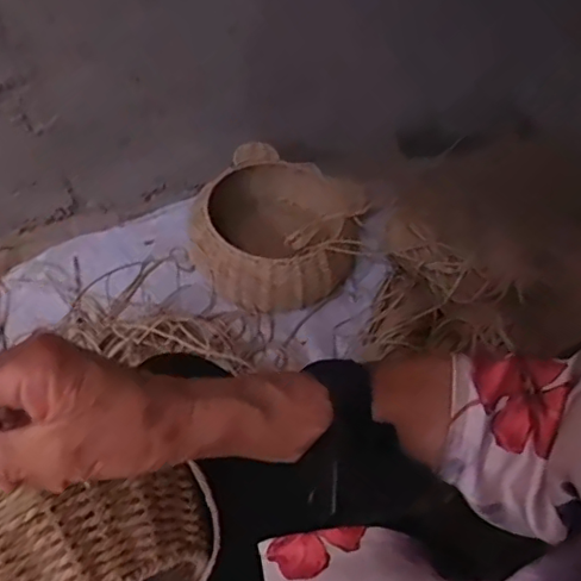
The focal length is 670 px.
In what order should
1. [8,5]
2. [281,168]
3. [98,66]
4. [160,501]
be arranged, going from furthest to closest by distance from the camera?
[281,168]
[98,66]
[8,5]
[160,501]

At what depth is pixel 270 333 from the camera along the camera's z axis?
1.23 metres

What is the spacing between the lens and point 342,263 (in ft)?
4.19

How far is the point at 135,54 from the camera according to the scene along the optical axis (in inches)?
48.46

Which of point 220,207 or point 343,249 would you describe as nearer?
point 343,249

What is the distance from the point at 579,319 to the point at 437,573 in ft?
2.61

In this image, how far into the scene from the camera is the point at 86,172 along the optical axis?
4.465ft

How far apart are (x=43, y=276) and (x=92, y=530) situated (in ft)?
3.24

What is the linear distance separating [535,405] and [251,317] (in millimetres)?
932

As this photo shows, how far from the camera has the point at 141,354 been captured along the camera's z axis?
111.7cm

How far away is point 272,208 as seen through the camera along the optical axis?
4.948 ft

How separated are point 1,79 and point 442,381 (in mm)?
1042

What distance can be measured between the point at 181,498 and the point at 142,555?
59 millimetres

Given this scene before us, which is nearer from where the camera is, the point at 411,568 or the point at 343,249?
the point at 411,568

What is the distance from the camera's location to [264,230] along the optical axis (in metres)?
1.53

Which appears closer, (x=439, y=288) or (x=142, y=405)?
(x=142, y=405)

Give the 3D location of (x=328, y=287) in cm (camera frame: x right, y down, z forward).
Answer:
(7.1, -0.6, 126.8)

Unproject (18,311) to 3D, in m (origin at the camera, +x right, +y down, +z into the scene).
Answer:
(-0.492, 0.038, 1.198)

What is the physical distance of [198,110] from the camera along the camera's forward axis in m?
1.38

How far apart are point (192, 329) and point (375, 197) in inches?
18.39

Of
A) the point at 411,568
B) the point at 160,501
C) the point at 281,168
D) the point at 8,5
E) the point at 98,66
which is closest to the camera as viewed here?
the point at 160,501

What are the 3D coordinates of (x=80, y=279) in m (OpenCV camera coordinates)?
(-0.415, -0.022, 1.310)

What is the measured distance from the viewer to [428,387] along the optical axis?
0.36 metres
